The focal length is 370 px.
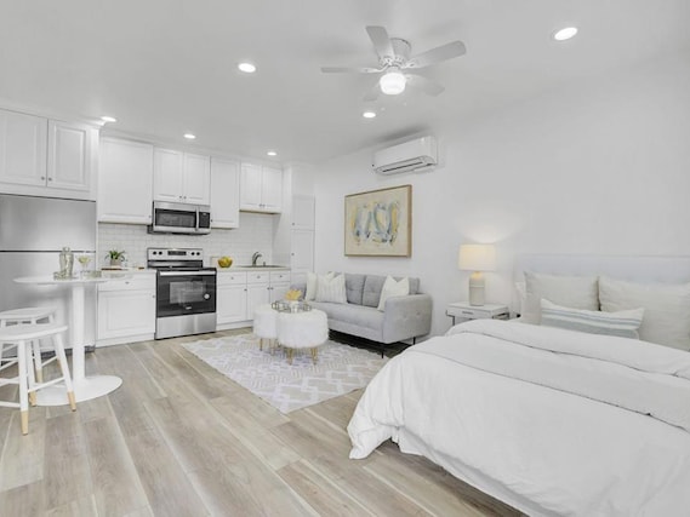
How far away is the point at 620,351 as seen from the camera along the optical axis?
1.75 meters

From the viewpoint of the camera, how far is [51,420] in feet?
8.08

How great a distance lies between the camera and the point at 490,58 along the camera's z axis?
2.70m

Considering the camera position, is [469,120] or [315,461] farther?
[469,120]

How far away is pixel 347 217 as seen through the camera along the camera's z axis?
5386 mm

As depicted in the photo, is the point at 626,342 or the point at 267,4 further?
the point at 267,4

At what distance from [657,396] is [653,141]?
7.36 feet

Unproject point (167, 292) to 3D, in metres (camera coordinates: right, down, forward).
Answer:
(-2.27, 0.43, 4.71)

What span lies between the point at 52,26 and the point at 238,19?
1.24m

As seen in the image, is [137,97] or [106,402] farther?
[137,97]

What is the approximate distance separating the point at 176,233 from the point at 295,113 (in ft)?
8.56

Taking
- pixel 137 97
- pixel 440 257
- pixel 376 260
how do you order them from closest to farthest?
1. pixel 137 97
2. pixel 440 257
3. pixel 376 260

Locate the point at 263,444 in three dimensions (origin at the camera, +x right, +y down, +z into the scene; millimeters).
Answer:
(-487, 1119, 2202)

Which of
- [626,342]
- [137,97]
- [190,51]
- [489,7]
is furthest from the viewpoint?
[137,97]

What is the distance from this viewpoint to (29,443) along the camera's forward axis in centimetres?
218

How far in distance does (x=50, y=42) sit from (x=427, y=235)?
3.74 metres

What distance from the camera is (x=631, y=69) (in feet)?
9.25

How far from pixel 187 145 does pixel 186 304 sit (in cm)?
217

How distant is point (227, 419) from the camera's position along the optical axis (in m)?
2.53

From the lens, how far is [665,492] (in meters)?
1.17

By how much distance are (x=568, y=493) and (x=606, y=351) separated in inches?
29.2

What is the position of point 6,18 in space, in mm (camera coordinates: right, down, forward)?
(-2153, -1529, 2350)

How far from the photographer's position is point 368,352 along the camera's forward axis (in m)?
4.18
